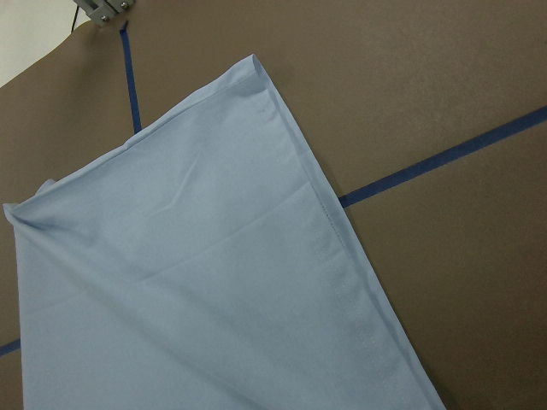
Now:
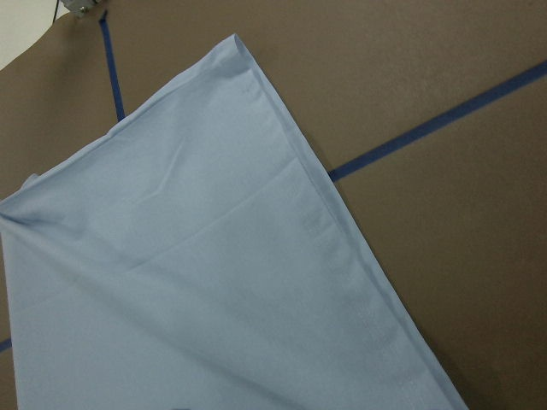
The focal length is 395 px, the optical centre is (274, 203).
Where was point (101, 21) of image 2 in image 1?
[121, 32]
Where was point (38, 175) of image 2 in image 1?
[54, 181]
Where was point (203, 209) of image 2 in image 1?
[214, 226]
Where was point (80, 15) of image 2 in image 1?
[101, 24]
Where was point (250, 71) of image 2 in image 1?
[267, 91]
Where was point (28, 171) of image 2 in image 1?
[44, 176]
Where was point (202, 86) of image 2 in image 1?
[218, 103]
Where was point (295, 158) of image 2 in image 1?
[306, 182]
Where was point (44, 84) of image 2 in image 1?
[63, 90]
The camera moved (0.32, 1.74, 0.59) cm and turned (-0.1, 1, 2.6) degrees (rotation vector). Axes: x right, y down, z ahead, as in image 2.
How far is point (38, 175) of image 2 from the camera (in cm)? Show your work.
In image 1: (54, 181)
Lens distortion: small
Corrected for the turn = (54, 181) rotated by (0.1, -1, -2.6) degrees = (44, 190)
Disparity in y = 190 - 175 = 15 px
Pixels from centre = 190 - 203 = -13 px
Depth = (focal length · move down - pixels from centre · move ahead) / disparity = (395 · 1.74 - (-13) · 0.59) / 15 = (687.3 - (-7.67)) / 15 = 694.97 / 15 = 46.3 cm
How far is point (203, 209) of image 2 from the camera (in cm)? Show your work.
In image 1: (214, 226)
Lens distortion: small
Corrected for the turn = (214, 226) rotated by (0.1, -1, -2.6) degrees = (208, 228)
Disparity in y = 228 - 209 = 19 px
Pixels from centre = 228 - 203 = 25 px
Depth = (focal length · move down - pixels from centre · move ahead) / disparity = (395 · 1.74 - 25 · 0.59) / 19 = (687.3 - 14.75) / 19 = 672.55 / 19 = 35.4 cm
